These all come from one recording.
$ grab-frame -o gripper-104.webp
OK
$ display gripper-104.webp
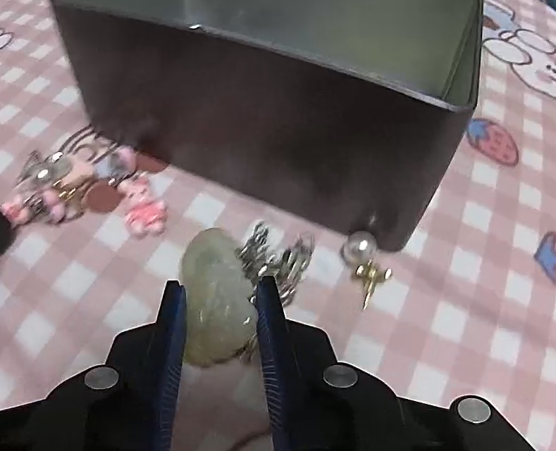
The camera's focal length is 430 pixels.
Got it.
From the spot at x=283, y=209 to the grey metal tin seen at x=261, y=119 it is 0.04 m.
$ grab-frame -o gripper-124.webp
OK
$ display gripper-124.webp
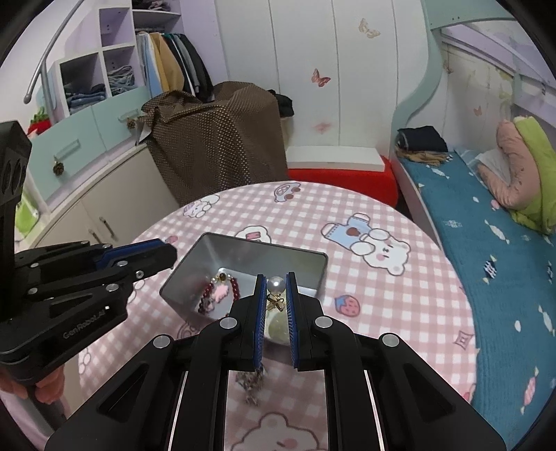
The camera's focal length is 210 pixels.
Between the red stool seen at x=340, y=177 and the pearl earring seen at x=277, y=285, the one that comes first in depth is the pearl earring.
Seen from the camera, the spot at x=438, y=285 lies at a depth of 0.21 m.
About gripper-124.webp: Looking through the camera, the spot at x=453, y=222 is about 0.66 m away.
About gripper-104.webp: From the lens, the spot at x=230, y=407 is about 0.12 m away.
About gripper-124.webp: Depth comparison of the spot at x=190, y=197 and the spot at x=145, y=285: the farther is the spot at x=190, y=197.
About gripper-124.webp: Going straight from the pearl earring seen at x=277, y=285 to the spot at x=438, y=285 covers 0.23 m.
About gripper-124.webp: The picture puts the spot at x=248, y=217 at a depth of 0.37 m.
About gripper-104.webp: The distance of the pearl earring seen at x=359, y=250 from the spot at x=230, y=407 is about 0.07 m.
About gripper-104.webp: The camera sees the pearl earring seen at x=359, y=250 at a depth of 0.15 m.
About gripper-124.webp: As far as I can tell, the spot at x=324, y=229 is 0.32 m from the camera.
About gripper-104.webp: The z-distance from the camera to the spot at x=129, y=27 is 0.12 m.
